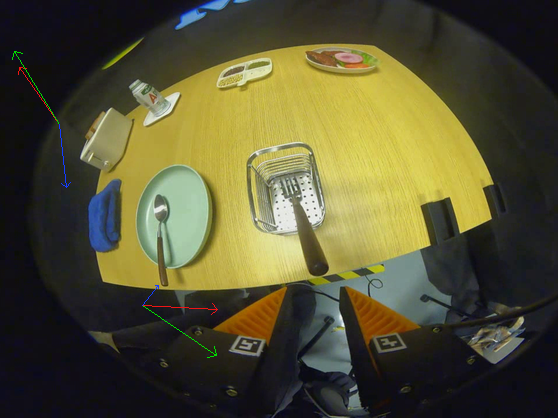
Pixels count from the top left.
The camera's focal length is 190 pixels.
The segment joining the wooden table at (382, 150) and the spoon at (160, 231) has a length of 46 cm.
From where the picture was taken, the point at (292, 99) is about 34 cm away.
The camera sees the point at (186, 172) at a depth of 33 cm.
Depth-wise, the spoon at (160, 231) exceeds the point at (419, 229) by 9 cm.
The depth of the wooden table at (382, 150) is 28 cm.
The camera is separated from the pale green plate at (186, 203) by 33 cm.
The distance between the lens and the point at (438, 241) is 20 cm.
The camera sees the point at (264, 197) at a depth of 28 cm.
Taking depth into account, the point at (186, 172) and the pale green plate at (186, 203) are 7 cm apart.
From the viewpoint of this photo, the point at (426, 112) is 27 cm away.
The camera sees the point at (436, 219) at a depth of 21 cm.
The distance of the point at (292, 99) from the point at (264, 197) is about 26 cm.
